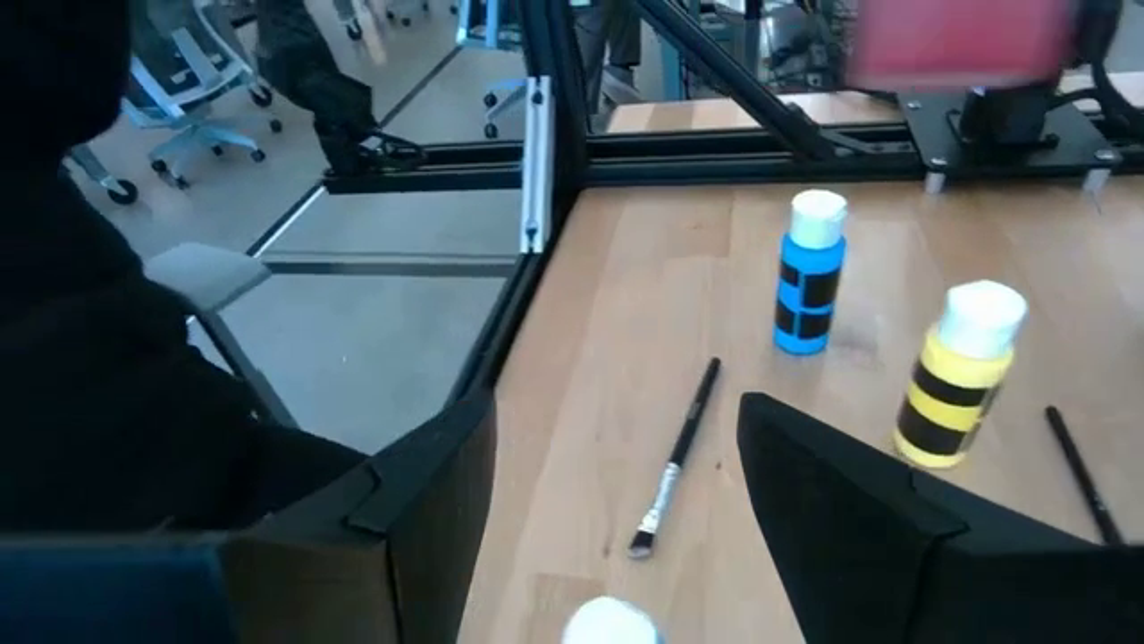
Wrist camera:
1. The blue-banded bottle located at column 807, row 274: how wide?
about 0.032 m
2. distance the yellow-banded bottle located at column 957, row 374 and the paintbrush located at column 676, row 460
about 0.137 m
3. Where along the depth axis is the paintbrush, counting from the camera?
about 0.312 m
